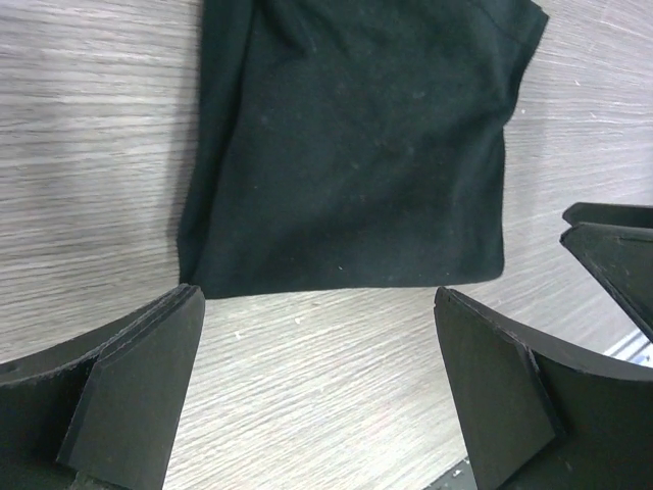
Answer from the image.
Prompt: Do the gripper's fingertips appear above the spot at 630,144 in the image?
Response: no

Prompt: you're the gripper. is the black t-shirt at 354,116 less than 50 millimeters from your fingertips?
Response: no

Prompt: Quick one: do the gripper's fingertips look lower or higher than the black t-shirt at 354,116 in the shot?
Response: lower

